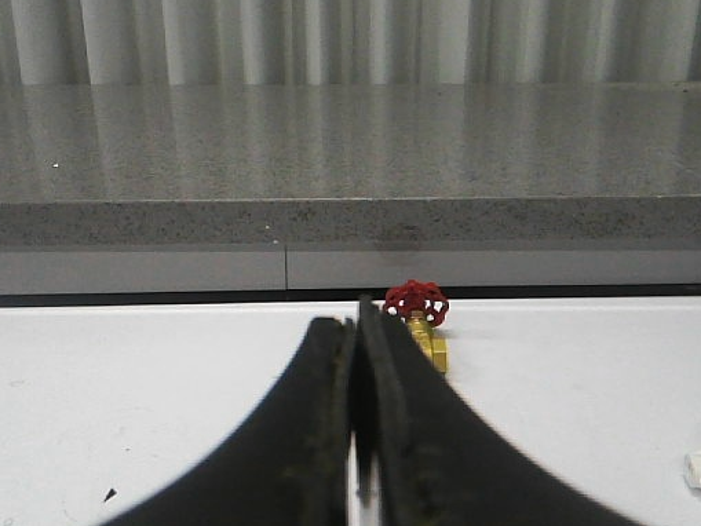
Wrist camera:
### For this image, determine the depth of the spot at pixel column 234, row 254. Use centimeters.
58.1 cm

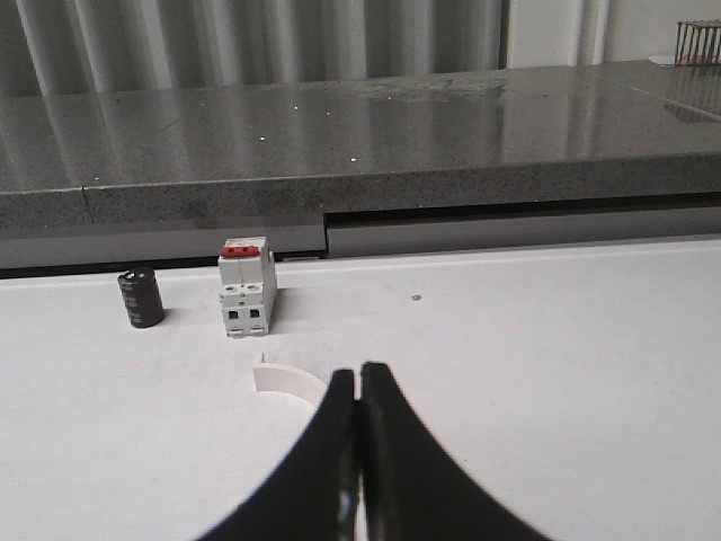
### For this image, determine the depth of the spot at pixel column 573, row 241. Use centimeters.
59.5 cm

